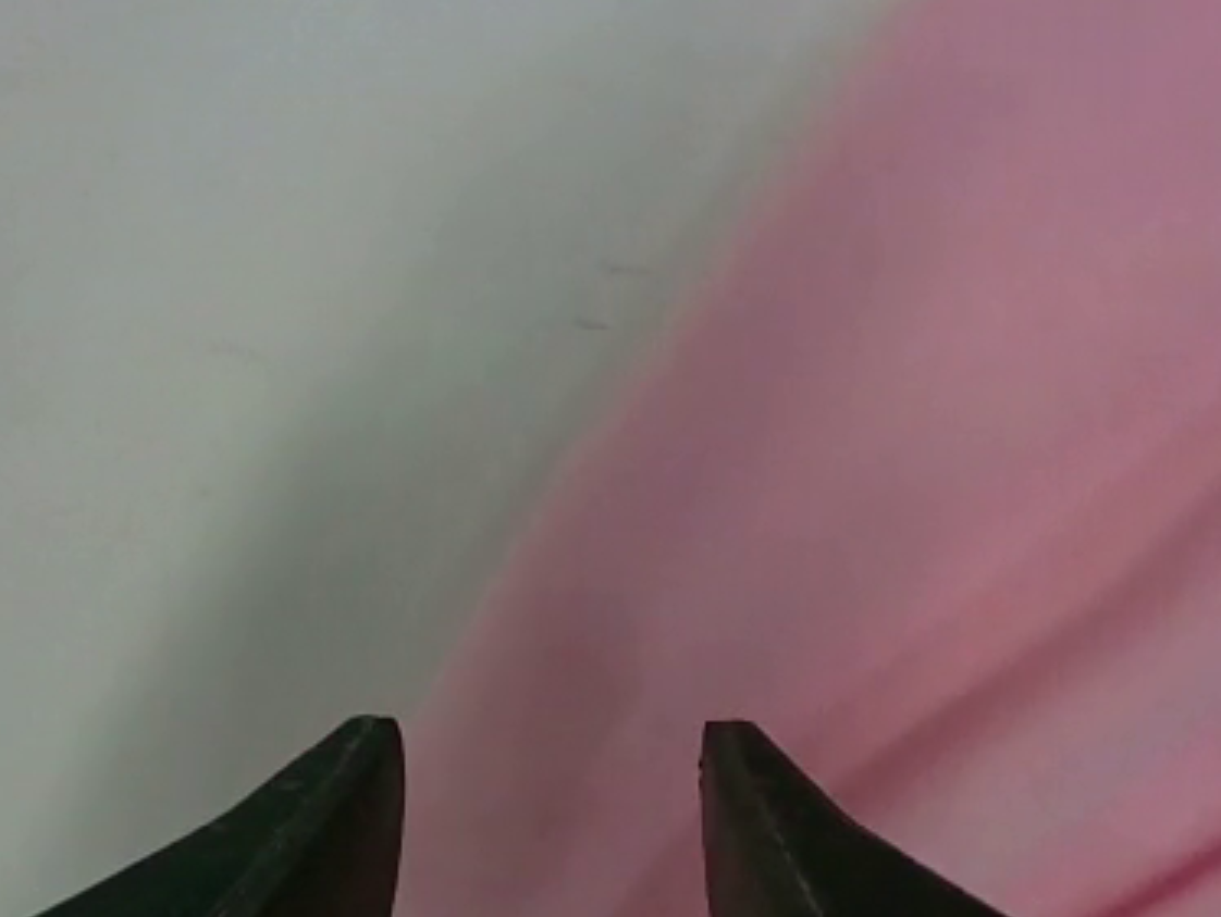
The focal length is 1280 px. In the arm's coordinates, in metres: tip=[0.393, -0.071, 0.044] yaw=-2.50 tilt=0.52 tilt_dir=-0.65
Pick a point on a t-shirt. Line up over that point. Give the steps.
T-shirt: pixel (1176, 461)
Going straight down, the gripper lands at: (599, 619)
Error right in the picture ≈ 0.075 m
Error up in the picture ≈ 0.027 m
Picture right, in the arm's axes = (cos(yaw), sin(yaw)) = (cos(-2.50), sin(-2.50)) = (-0.801, -0.598)
Picture up, in the arm's axes = (-sin(yaw), cos(yaw)) = (0.598, -0.801)
Move = error right * picture right + error up * picture up = 0.075 * (-0.801, -0.598) + 0.027 * (0.598, -0.801) = (-0.044, -0.066) m
Goal = tip + move = (0.393, -0.071) + (-0.044, -0.066) = (0.349, -0.137) m
Distance to move = sqrt((-0.044)^2 + (-0.066)^2) = 0.079 m
Already lined up (within 0.02 m)? 0.079 >= 0.02, so no
